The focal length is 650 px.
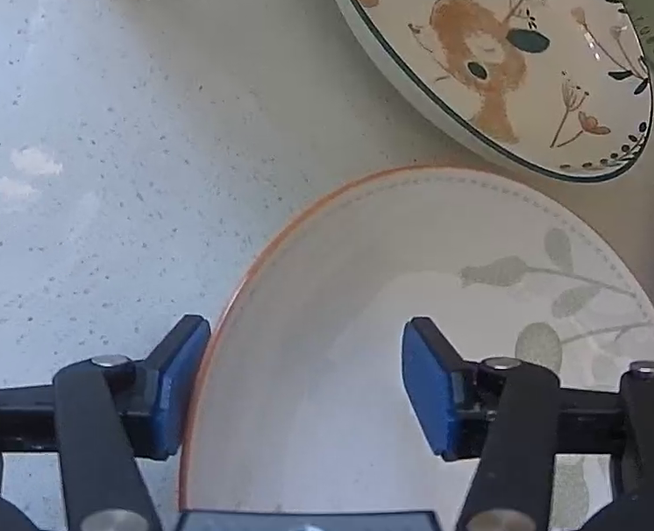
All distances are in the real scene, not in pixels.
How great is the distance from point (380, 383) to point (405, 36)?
0.135 meters

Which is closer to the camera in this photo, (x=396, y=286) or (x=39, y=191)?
(x=39, y=191)

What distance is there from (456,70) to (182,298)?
14.4cm

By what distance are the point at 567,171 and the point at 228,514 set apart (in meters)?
0.212

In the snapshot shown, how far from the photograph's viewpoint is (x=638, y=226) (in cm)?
28.7

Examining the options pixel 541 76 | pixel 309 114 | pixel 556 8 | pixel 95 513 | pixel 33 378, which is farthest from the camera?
pixel 556 8

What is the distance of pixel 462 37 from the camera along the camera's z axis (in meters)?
0.258

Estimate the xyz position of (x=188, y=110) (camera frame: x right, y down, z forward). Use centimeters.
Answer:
(-4.3, -4.7, 19.5)

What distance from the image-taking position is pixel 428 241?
0.643 feet

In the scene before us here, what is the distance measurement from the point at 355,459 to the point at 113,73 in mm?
134

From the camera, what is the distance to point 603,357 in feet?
0.696

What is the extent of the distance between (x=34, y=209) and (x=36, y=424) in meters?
0.090

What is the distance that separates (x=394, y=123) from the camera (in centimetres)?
23.4

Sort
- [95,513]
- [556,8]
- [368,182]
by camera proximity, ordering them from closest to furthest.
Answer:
[95,513] → [368,182] → [556,8]

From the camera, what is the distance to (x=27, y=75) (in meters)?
0.174

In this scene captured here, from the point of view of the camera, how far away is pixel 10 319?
0.153 metres

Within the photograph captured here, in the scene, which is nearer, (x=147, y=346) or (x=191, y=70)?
(x=147, y=346)

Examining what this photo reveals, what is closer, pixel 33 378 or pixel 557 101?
pixel 33 378

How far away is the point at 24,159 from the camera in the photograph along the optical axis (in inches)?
6.56

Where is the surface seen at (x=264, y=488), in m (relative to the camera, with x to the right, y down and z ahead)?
(-0.015, 0.057, 0.161)

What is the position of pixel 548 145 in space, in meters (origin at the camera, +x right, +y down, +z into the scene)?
(0.093, -0.049, 0.262)

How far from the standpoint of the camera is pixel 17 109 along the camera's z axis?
0.556ft

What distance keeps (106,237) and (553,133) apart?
19.0 cm
